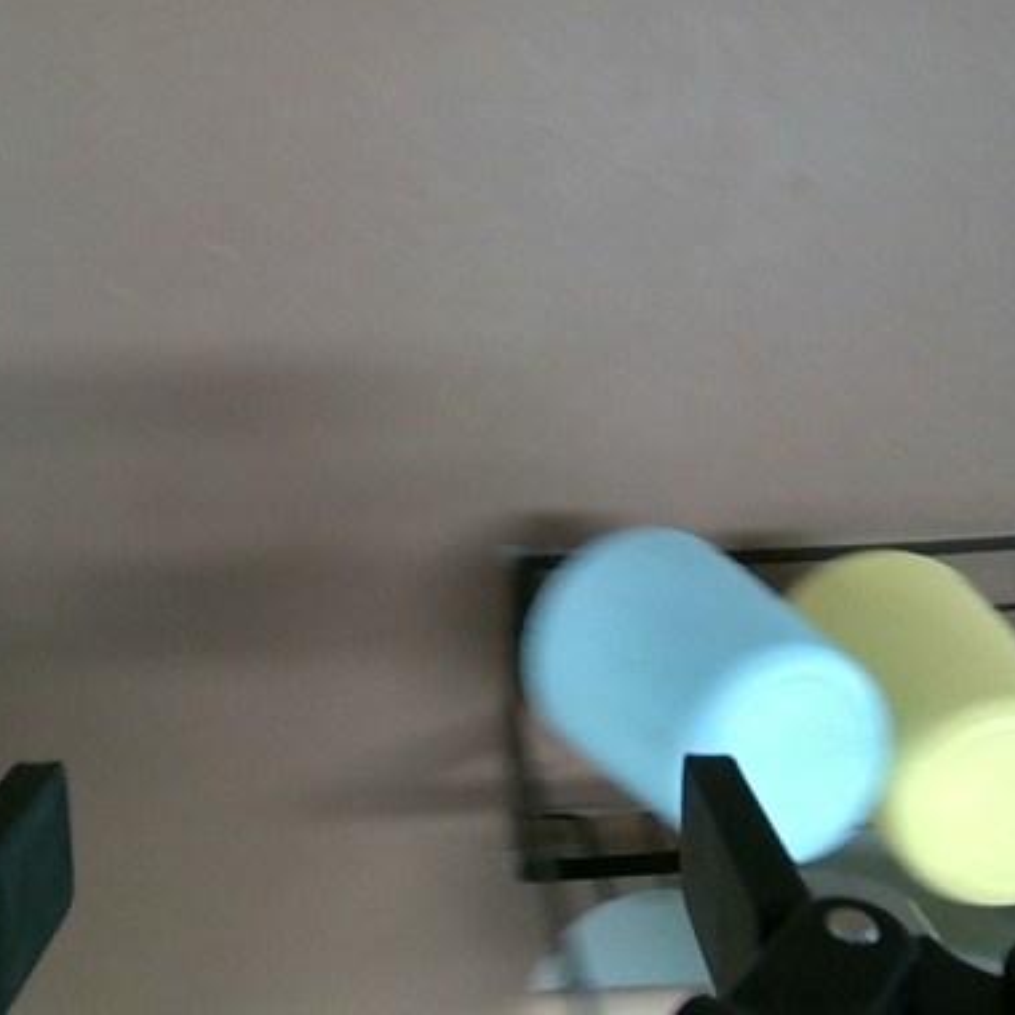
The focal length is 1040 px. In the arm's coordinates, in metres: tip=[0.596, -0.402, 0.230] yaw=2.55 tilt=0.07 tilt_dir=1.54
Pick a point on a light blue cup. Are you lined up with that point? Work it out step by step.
Light blue cup: at (661, 655)
Going straight down, the gripper lands at: (396, 457)
Gap right in the picture ~ 0.071 m
Gap up in the picture ~ -0.028 m
Picture right, in the arm's axes = (cos(yaw), sin(yaw)) = (cos(2.55), sin(2.55)) = (-0.830, 0.558)
Picture up, in the arm's axes = (-sin(yaw), cos(yaw)) = (-0.558, -0.830)
Move = gap right * picture right + gap up * picture up = 0.071 * (-0.830, 0.558) + (-0.028) * (-0.558, -0.830) = (-0.043, 0.063) m
New position = tip + move = (0.596, -0.402) + (-0.043, 0.063) = (0.553, -0.339) m
Distance to move = sqrt((-0.043)**2 + 0.063**2) = 0.076 m
Lined up (within 0.02 m)? 0.076 >= 0.02, so no
